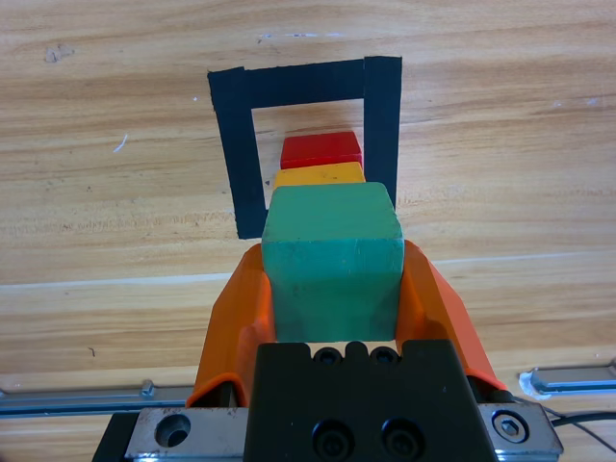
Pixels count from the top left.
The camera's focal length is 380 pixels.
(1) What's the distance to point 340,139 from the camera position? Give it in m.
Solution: 0.205 metres.
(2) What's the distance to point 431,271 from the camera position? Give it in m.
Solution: 0.114 metres.
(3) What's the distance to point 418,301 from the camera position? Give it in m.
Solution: 0.104 metres.
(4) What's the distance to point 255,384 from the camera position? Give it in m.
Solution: 0.071 metres.
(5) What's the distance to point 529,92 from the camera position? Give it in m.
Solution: 0.203 metres.
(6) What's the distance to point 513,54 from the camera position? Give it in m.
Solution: 0.194 metres.
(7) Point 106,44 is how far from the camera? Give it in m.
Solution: 0.194 metres.
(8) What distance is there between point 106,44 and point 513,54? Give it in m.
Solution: 0.211 metres.
